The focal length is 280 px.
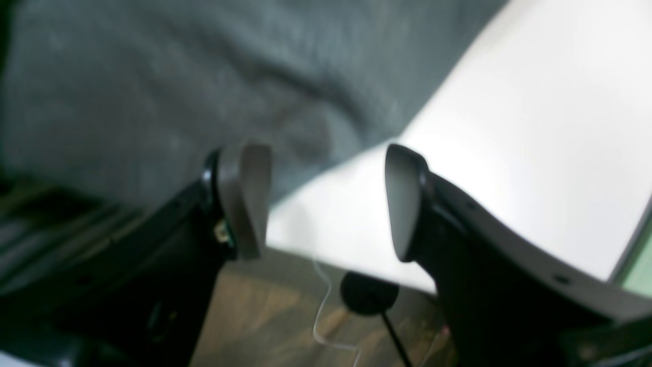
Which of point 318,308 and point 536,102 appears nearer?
point 536,102

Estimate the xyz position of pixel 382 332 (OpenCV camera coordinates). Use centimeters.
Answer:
(21.8, 58.3, 109.2)

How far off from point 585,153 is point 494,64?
3.45 inches

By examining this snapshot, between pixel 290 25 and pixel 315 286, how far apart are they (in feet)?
3.161

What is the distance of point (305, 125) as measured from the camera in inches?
5.57

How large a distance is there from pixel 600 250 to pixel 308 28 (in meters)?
0.244

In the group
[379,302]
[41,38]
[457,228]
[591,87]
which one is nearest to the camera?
[457,228]

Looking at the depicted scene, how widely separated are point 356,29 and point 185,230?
0.118 metres

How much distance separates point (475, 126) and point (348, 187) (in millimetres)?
79

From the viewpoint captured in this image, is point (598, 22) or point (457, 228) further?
point (598, 22)

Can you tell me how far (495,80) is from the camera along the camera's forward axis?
0.151m

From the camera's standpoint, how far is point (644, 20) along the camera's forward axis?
0.156m

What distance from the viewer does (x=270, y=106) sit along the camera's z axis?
0.139 meters

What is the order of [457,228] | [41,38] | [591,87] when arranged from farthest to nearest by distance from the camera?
[591,87] → [41,38] → [457,228]

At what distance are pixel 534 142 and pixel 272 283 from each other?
3.048 feet

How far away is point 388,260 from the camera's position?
169mm

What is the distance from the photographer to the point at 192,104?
0.445 ft

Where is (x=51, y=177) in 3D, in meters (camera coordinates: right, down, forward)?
(-0.130, -0.003, 0.130)

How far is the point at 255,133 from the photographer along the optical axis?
0.141 metres

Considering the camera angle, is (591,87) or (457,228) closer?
(457,228)

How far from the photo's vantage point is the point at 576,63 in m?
0.156

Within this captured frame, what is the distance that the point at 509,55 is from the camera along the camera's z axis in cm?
14.8

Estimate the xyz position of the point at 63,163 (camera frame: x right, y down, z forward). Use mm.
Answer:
(-124, -9, 130)
